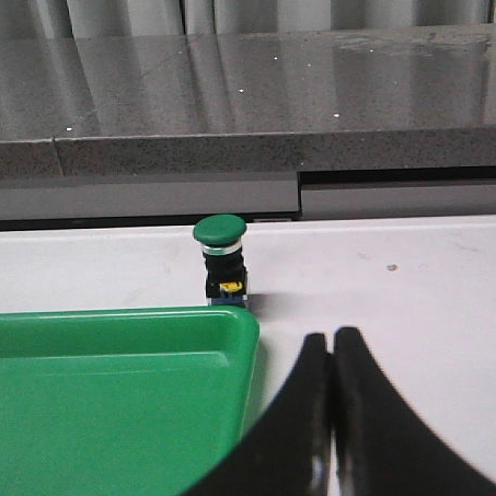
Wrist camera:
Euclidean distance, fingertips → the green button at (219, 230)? It's 28.5 cm.
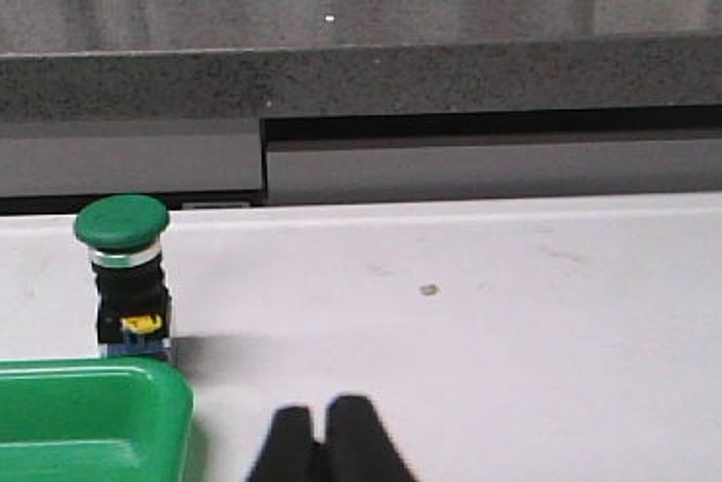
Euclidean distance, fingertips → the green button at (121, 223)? It's 28.5 cm.
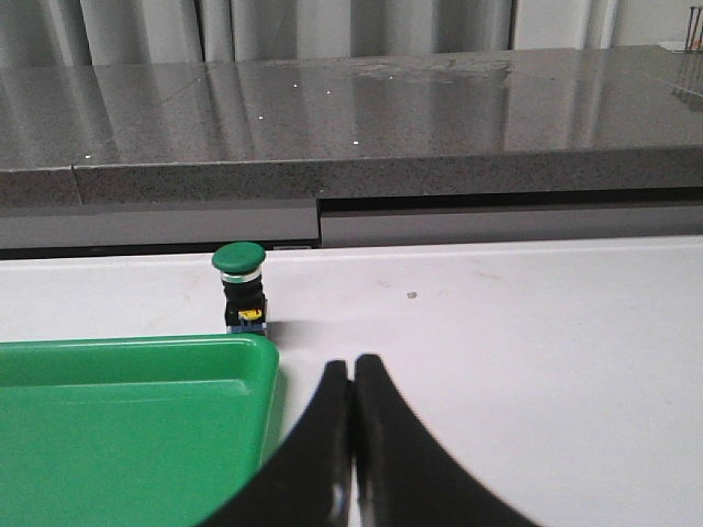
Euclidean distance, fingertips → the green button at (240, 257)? It's 28.6 cm.
